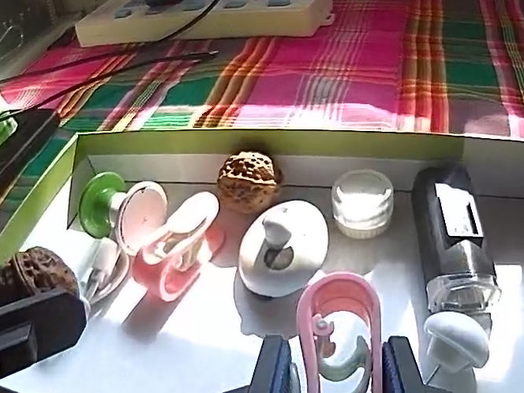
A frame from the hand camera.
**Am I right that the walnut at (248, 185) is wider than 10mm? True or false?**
True.

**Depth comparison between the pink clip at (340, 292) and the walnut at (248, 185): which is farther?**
The walnut, by depth.

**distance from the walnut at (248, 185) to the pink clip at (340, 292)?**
Roughly 103mm.

